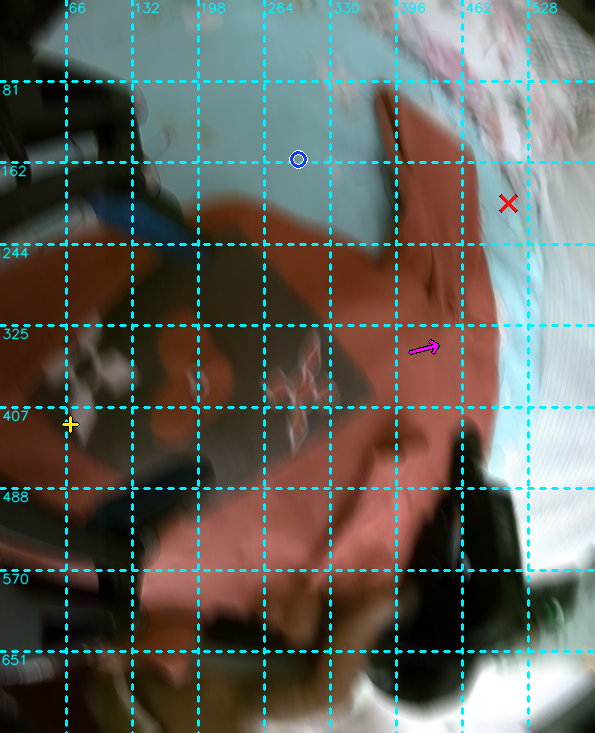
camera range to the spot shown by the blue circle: 160 millimetres
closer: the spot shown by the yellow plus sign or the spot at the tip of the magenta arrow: The spot shown by the yellow plus sign
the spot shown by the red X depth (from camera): 295 millimetres
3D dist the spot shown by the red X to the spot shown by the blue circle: 348 millimetres
